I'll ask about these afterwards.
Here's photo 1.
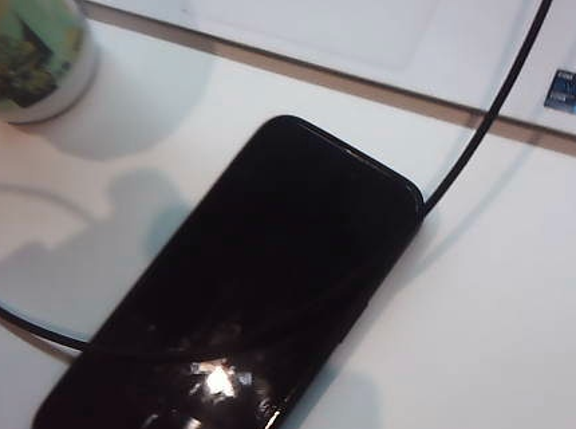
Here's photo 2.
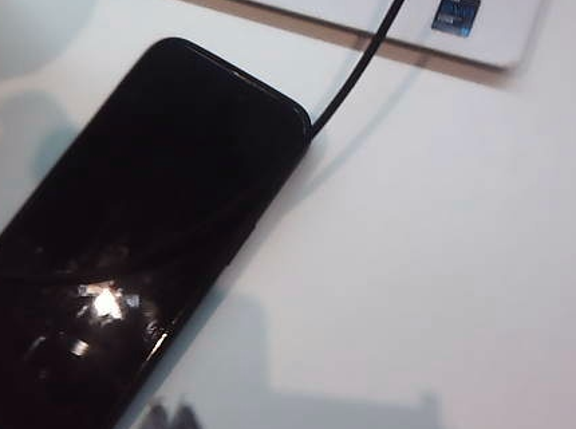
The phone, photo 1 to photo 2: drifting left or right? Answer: Left
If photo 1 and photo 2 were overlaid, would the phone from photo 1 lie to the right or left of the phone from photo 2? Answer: Right
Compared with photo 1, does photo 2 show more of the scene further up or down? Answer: Down
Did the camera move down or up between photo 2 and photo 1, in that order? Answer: Up
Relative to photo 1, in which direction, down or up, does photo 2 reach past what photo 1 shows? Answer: Down
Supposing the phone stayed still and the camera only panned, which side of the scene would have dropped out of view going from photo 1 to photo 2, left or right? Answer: Left
